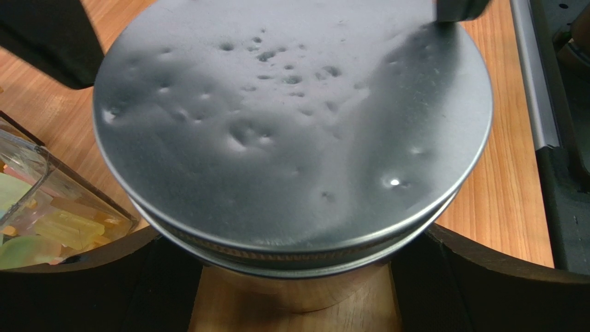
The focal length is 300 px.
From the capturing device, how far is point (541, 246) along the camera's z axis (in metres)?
0.144

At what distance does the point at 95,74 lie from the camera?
0.074 m

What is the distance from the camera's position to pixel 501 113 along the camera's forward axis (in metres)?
0.184

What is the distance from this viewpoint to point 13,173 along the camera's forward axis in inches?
5.82

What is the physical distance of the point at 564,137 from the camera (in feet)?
0.560

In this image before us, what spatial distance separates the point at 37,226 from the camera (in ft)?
0.457

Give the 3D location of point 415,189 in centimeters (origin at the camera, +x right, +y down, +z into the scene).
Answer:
(2.0, 0.3, 5.1)

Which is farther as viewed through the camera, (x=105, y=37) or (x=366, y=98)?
(x=105, y=37)

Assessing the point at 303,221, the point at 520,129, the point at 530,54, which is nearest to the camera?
the point at 303,221

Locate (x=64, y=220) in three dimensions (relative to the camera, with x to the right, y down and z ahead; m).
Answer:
(-0.112, 0.024, 0.141)

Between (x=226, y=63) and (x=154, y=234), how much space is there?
62 millimetres

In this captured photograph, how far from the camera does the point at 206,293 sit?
135 mm

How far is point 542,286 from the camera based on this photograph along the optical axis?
0.149ft

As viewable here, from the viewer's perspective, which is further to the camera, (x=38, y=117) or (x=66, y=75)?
(x=38, y=117)

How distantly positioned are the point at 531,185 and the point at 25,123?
0.985 ft

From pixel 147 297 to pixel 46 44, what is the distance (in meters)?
0.061
